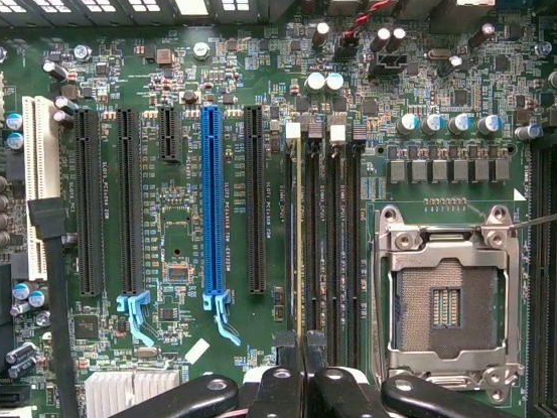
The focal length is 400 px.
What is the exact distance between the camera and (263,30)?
0.20 metres

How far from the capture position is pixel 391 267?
0.642ft

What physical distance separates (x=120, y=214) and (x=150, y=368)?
3.15 inches

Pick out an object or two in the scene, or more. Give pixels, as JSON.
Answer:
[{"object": "long thin ram stick", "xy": [298, 226]}]

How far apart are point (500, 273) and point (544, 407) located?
7.2cm

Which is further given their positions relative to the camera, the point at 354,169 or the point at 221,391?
the point at 354,169

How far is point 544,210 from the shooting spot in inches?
7.92

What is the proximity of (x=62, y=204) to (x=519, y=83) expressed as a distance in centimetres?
23.3

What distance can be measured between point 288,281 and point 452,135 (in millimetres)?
111

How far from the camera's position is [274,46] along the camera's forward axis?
0.657ft

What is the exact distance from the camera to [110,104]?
199mm

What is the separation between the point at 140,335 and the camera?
187mm

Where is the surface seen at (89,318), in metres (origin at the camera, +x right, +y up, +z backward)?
(-0.097, -0.056, -0.199)

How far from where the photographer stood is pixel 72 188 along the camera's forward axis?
0.20m

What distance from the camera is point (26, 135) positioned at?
0.603ft

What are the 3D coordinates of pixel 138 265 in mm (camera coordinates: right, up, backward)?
(-70, -28, -197)

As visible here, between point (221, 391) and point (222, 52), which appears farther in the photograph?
point (222, 52)
